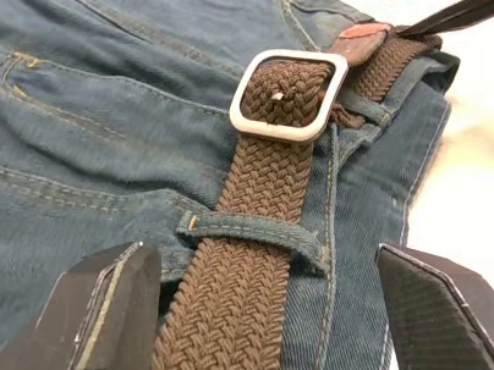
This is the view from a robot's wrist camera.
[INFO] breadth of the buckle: 0.04 meters.
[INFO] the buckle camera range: 0.20 meters.
